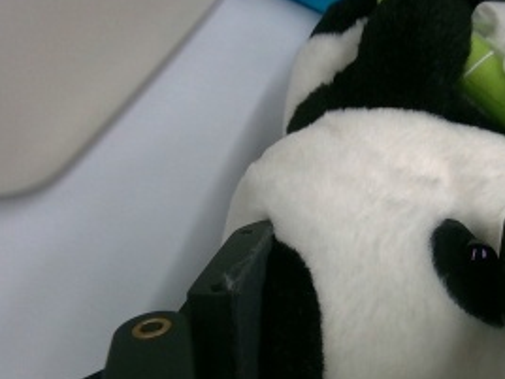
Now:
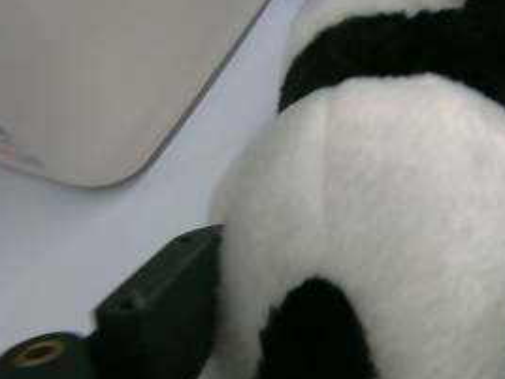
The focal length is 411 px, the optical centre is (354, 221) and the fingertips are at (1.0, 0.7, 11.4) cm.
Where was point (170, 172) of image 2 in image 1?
[96, 181]
